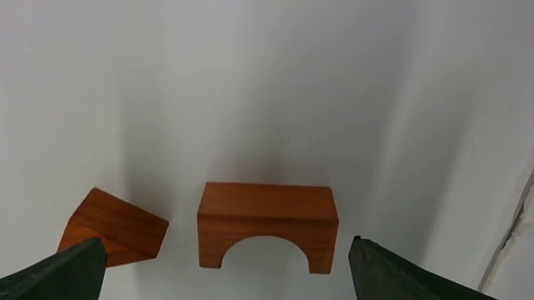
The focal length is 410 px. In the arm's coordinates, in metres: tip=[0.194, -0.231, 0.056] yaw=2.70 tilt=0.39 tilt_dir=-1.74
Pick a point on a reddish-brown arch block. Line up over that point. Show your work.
Reddish-brown arch block: pixel (236, 211)
Going straight down, the gripper lands at: (235, 205)
Error right in the image ≈ 0.000 m
Error up in the image ≈ -0.001 m
Image right, in the arm's axes = (cos(yaw), sin(yaw)) = (cos(2.70), sin(2.70)) = (-0.904, 0.427)
Image up, in the arm's axes = (-sin(yaw), cos(yaw)) = (-0.427, -0.904)
Move = error right × image right + error up × image up = 0.000 × (-0.904, 0.427) + (-0.001) × (-0.427, -0.904) = (0.000, 0.001) m
New position = tip + move = (0.194, -0.231) + (0.000, 0.001) = (0.194, -0.230) m
Length of the move = √(0.000² + 0.001²) = 0.001 m
Lined up before the move (within 0.02 m)? 0.001 < 0.02, so yes
